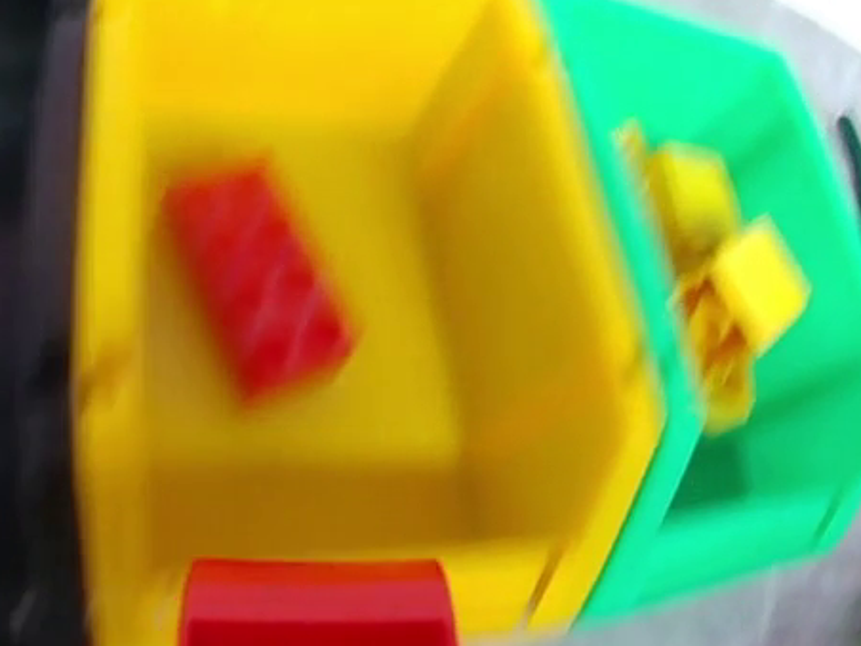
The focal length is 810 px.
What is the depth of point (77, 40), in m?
0.16
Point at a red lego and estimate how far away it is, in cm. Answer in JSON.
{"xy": [273, 313], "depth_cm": 21.2}
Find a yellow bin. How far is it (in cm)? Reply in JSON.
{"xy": [484, 429], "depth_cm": 22.1}
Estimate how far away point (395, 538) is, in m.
0.22
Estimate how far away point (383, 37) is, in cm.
22.9
